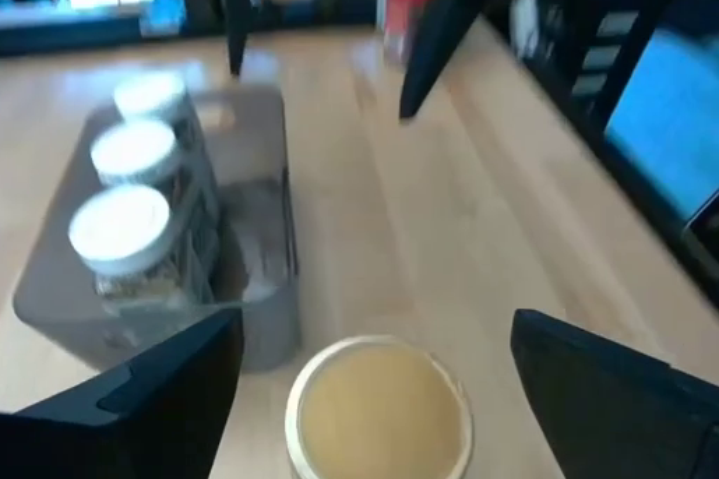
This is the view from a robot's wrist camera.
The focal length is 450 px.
What's the depth to the round jar near <138, 155>, in centimeters? Leave out the unit. Answer: 23.2
You're looking through the wrist camera. How would you move to aim straight at the round jar near <138, 155>, in centimeters? Answer: 10.6 to the left, 2.3 up
For the next grasp on the lid near <119, 228>, shift left or shift right? Answer: left
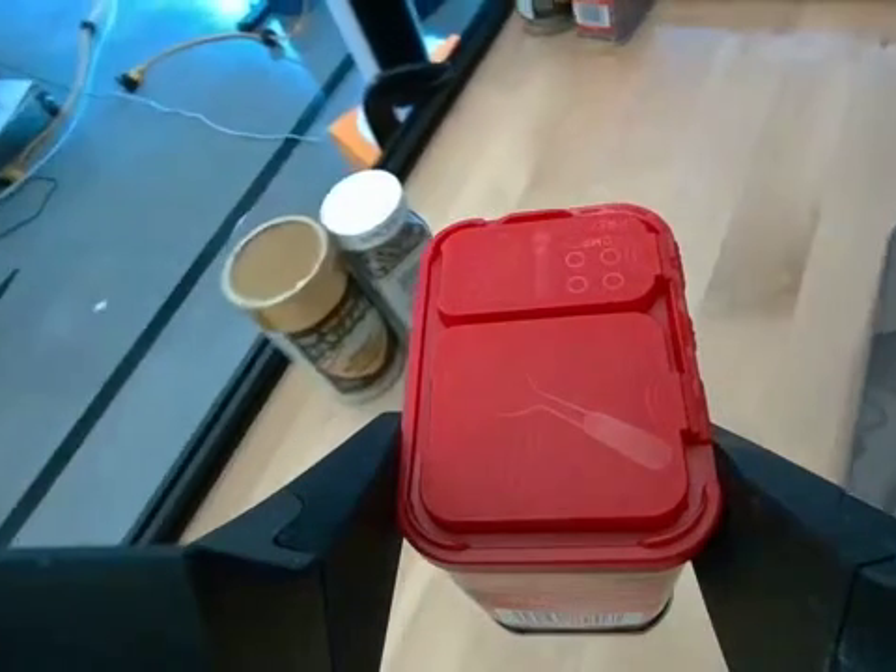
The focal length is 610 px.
What's the depth to the white-lidded jar near <383, 234>, in centimeters? Leave out the unit. Answer: 31.1
You're looking through the wrist camera. How would you move to aim straight at the white-lidded jar near <383, 234>, in centimeters? Answer: 5.6 to the left, 0.1 up
For the next grasp on the tan-brown-lidded jar near <284, 280>, shift left or shift right? Answer: left
